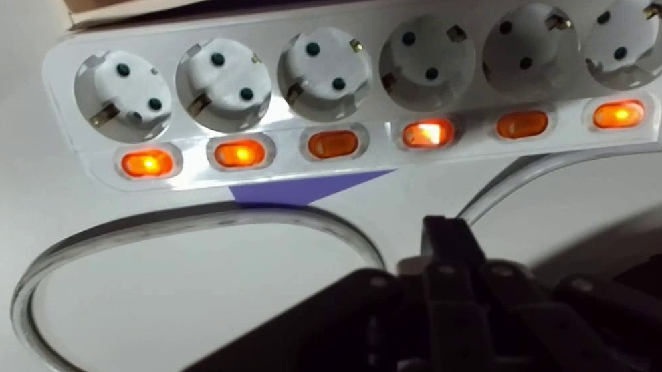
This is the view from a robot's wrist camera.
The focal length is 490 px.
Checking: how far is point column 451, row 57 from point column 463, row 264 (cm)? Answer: 11.3 cm
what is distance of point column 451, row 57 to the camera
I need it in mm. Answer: 213 mm
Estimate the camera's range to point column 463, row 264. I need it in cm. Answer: 13.3 cm
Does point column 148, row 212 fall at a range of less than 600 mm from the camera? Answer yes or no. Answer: yes
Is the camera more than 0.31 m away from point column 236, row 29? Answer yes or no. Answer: no
